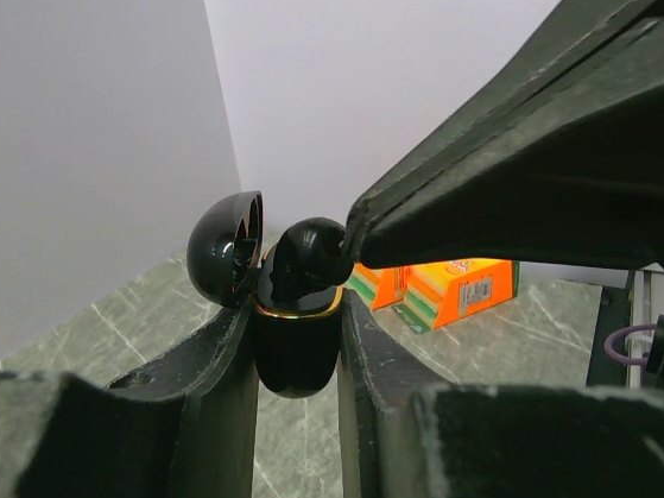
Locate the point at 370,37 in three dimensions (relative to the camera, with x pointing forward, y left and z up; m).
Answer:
(0.696, -0.057, 0.319)

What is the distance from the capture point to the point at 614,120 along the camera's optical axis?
0.08 metres

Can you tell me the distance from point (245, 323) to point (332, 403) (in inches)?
16.85

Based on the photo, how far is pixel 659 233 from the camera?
0.11 m

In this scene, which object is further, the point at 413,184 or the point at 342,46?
the point at 342,46

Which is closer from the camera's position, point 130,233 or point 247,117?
point 130,233

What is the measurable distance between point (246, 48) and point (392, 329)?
1.830 feet

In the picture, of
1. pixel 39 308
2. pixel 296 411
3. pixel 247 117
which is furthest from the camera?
pixel 247 117

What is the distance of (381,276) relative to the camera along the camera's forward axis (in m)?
0.64

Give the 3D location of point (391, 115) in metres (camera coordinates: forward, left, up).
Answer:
(0.737, -0.094, 0.211)

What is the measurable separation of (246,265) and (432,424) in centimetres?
9.0

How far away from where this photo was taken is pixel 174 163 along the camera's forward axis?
2.749ft

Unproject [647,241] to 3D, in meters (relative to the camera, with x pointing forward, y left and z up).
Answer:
(0.109, -0.074, 0.002)

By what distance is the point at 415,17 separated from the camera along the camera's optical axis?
65.0 centimetres

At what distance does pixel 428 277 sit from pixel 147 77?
1.827 feet

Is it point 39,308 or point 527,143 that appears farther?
point 39,308

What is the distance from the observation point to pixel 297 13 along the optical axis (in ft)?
2.42

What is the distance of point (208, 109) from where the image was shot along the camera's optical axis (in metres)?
0.88

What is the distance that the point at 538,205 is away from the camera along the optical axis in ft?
0.31

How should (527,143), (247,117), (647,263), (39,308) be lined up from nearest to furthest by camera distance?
1. (527,143)
2. (647,263)
3. (39,308)
4. (247,117)

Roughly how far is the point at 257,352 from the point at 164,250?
801 mm

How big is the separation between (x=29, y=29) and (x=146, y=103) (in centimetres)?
19.8

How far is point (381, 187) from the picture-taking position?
0.315 ft
